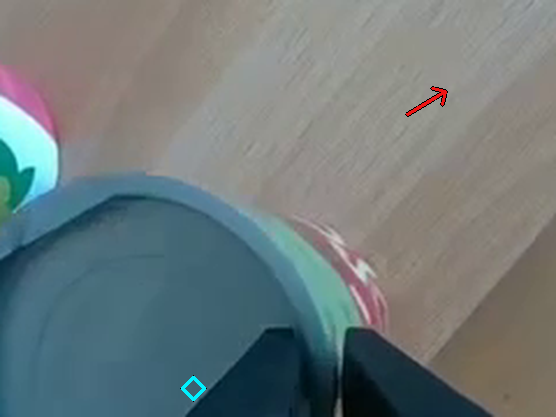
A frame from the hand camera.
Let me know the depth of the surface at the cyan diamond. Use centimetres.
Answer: 11.6
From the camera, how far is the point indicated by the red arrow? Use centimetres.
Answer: 18.6
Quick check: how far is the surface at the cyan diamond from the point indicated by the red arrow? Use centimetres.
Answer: 10.5
